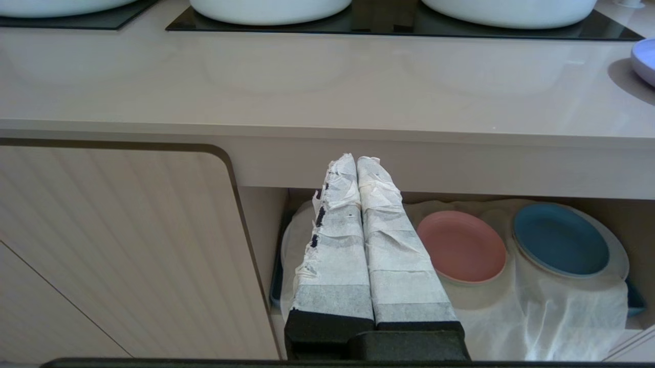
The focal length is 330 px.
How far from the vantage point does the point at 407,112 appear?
38.3cm

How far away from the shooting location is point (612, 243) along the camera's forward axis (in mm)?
731

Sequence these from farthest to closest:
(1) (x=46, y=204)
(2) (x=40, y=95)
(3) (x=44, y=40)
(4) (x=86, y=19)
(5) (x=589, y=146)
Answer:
(4) (x=86, y=19), (3) (x=44, y=40), (1) (x=46, y=204), (2) (x=40, y=95), (5) (x=589, y=146)

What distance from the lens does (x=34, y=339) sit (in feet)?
2.742

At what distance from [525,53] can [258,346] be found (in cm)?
79.5

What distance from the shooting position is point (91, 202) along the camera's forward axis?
0.457 m

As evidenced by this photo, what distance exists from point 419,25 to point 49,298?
0.879 metres

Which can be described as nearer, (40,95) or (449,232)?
(40,95)

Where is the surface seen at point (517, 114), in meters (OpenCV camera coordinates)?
(0.218, -0.087, 0.385)

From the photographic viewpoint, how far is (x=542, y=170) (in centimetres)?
39.9

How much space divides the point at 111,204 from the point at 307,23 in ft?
1.400

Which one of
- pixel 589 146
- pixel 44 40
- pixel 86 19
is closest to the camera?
pixel 589 146

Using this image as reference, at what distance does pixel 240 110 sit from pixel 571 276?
0.725 m

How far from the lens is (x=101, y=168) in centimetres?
41.2

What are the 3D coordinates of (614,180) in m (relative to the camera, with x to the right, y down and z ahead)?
(0.351, -0.010, 0.407)

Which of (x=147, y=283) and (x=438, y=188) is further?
(x=147, y=283)

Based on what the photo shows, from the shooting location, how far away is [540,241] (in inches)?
29.20

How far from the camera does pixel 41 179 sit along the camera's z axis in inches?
16.98

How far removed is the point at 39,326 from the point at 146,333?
255 mm

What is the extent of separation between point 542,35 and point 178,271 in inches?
28.79

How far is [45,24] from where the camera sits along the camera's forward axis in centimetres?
56.8

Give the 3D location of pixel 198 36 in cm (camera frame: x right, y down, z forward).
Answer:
(-21.1, -24.8, 53.9)

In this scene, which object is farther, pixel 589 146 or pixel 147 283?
pixel 147 283
